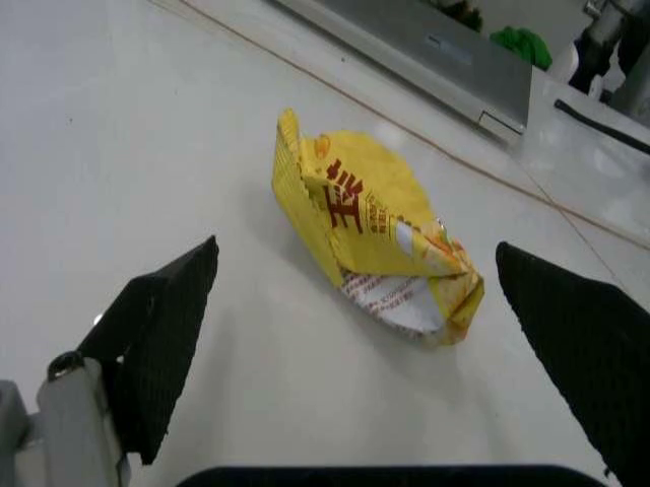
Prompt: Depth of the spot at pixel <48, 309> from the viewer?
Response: ~11.7 cm.

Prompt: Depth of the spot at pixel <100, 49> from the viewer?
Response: ~21.7 cm.

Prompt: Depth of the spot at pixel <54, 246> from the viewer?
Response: ~13.1 cm.

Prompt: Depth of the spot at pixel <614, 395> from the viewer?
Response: ~7.6 cm.

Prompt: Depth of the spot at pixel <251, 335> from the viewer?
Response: ~13.1 cm.

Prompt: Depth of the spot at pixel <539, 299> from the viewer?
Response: ~10.1 cm.

